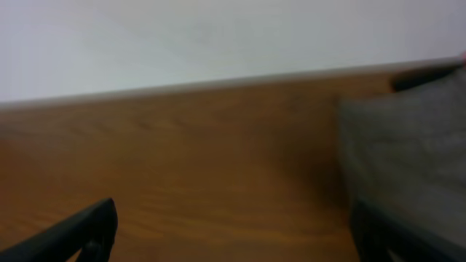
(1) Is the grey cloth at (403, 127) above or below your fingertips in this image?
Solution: above
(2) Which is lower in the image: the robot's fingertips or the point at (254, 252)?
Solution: the point at (254, 252)
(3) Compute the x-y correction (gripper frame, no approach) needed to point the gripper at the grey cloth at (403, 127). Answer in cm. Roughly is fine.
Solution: right: 26 centimetres, then down: 8 centimetres
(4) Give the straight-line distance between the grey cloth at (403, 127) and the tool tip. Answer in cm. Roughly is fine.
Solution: 38 centimetres
